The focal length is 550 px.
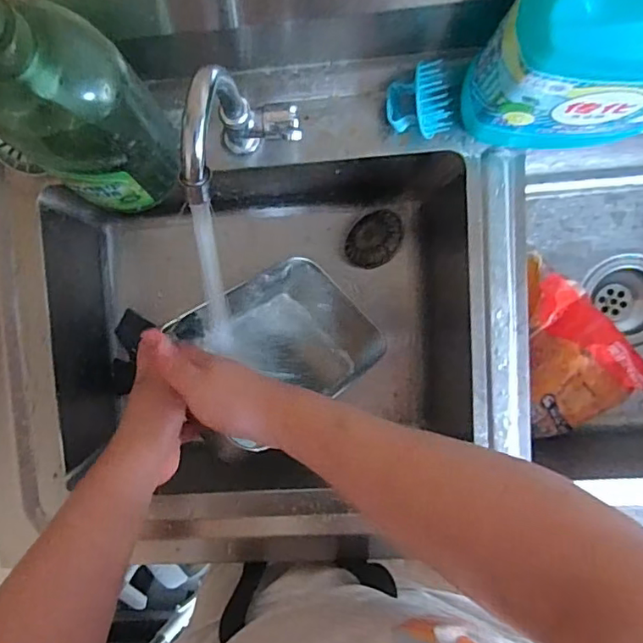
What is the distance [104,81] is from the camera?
1.064ft

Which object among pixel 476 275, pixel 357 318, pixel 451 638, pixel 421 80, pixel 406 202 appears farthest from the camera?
pixel 406 202

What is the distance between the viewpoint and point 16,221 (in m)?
0.505

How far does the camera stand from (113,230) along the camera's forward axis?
70.8 cm

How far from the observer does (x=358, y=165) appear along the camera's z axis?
0.697 m

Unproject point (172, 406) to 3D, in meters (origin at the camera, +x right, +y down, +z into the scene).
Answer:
(-0.125, 0.071, 0.440)

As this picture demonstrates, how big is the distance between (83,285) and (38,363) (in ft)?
0.543

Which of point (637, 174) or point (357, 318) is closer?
point (357, 318)

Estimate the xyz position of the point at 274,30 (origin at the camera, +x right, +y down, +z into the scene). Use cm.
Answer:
(-4.6, -26.4, 51.9)

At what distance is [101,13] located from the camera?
439 millimetres

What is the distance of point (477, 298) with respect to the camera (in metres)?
0.540

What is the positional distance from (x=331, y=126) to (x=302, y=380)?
0.282m

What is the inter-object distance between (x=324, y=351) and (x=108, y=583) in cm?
35.6

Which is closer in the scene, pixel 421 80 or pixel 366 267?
pixel 421 80

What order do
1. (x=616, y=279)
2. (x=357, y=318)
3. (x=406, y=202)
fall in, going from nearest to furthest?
(x=357, y=318) < (x=406, y=202) < (x=616, y=279)

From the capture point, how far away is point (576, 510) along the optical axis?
1.007 feet

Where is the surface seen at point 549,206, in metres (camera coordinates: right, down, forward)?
(0.279, -0.141, 0.751)

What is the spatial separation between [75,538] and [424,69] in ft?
1.512

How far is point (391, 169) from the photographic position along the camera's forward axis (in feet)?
2.276

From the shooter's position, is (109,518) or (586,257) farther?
(586,257)

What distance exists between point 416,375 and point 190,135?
492mm

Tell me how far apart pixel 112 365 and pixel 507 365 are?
0.471m

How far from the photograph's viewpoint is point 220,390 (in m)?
0.405
